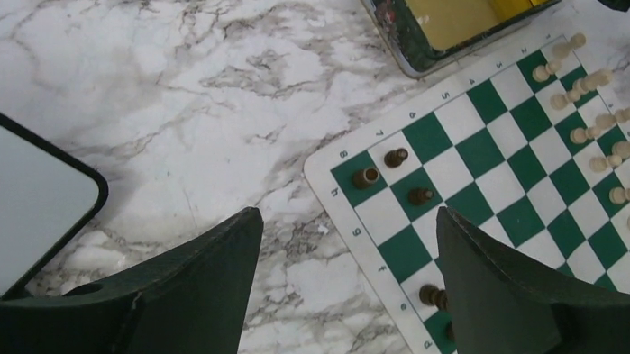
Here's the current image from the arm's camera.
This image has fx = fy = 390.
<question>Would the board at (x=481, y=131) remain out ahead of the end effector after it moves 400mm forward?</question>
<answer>no</answer>
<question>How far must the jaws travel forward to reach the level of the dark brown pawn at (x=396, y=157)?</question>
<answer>About 13cm, forward only.</answer>
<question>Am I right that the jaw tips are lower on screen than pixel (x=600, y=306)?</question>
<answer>No.</answer>
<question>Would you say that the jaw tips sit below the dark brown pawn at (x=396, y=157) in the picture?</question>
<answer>Yes.</answer>
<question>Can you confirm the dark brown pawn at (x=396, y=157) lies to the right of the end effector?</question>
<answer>yes</answer>
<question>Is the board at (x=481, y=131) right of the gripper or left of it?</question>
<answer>Right for the board at (x=481, y=131).</answer>
